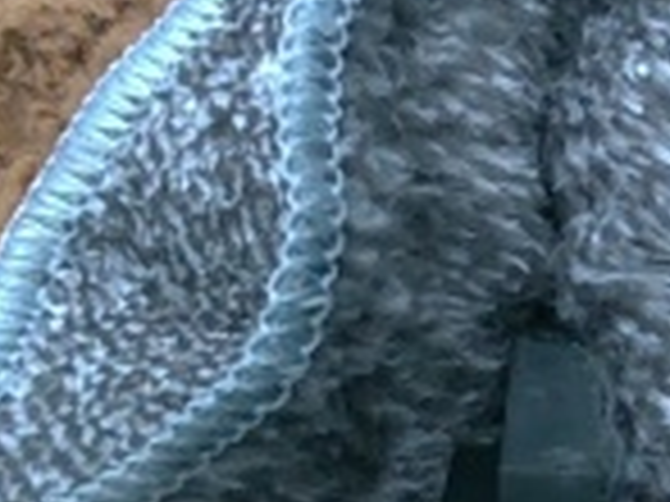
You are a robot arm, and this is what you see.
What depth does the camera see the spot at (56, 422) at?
4.0 inches.
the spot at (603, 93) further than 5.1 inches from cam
No.
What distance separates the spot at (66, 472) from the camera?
4.0 inches.
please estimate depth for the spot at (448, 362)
4.0 inches.
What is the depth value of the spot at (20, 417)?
4.0 inches.
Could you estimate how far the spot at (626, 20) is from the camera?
4.1 inches.
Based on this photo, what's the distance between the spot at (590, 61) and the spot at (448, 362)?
1.4 inches.
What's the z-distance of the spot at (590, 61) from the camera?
4.1 inches.
